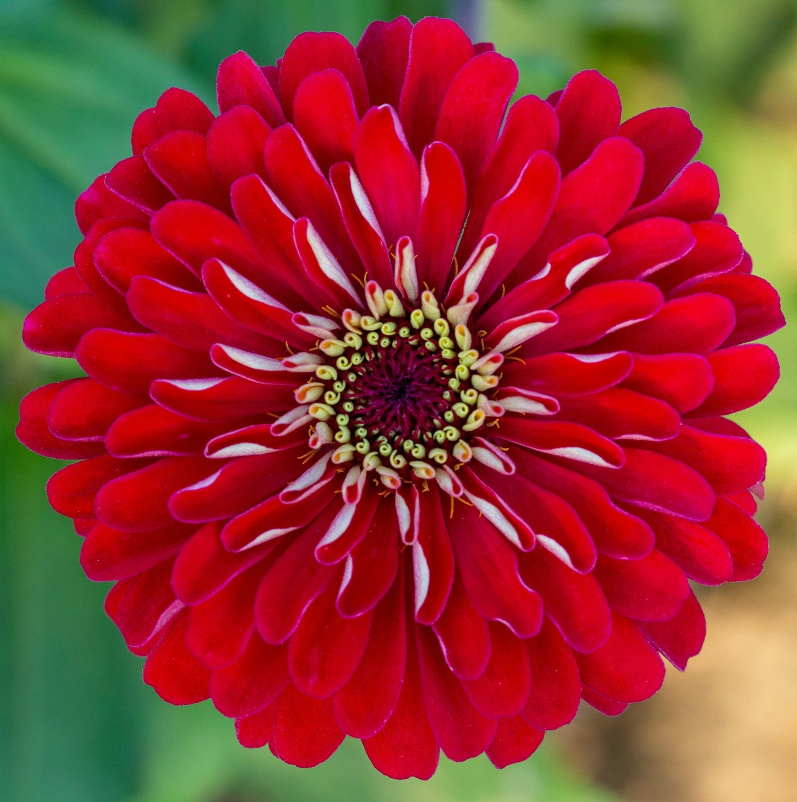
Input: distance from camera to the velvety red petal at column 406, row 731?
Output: approx. 15 centimeters
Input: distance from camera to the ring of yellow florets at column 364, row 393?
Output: approx. 16 centimeters
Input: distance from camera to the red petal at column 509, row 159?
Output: approx. 14 centimeters
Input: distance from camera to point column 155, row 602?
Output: approx. 15 centimeters
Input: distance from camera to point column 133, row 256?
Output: approx. 14 centimeters
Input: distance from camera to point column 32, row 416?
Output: approx. 15 centimeters
